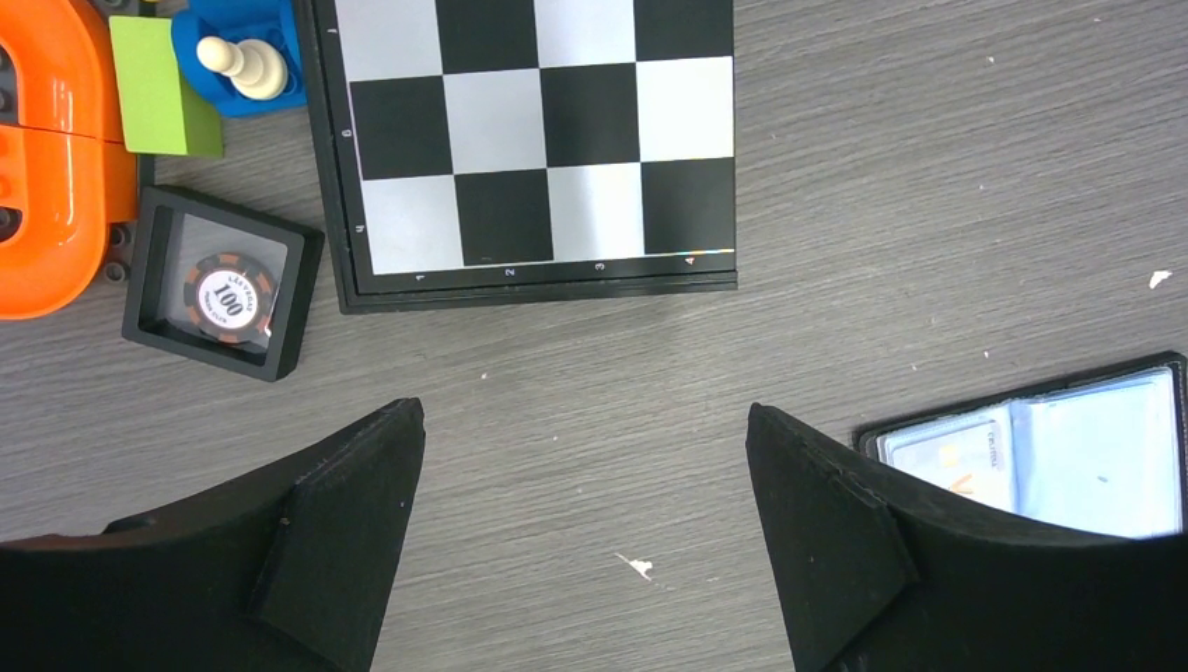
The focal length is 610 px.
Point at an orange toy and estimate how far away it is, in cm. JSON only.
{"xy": [67, 167], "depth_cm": 24.1}
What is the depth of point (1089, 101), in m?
0.26
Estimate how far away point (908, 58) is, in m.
0.26
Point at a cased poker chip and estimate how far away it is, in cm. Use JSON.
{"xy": [229, 290], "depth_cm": 26.9}
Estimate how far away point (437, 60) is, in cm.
22.1
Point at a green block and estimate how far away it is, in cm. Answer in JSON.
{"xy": [171, 119], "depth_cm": 23.9}
